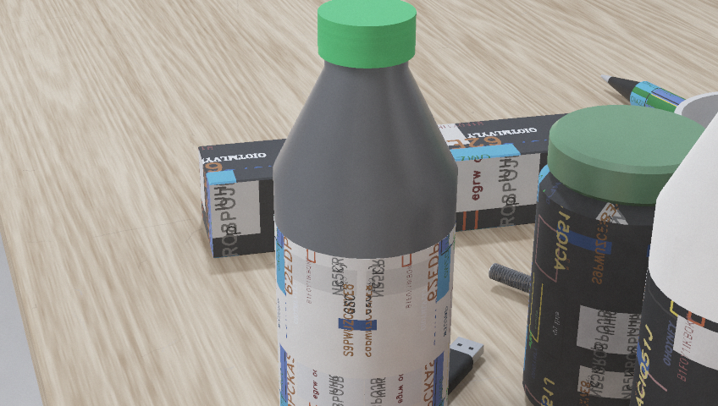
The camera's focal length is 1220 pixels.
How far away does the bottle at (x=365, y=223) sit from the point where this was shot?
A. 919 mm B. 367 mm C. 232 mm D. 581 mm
B

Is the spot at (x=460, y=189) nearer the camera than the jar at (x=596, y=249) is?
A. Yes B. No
B

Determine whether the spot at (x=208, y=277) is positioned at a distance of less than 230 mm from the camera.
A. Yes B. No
B

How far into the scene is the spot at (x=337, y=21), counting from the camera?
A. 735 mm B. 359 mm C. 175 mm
B

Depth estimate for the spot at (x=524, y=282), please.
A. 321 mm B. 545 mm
B

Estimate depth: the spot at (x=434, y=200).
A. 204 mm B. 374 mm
B

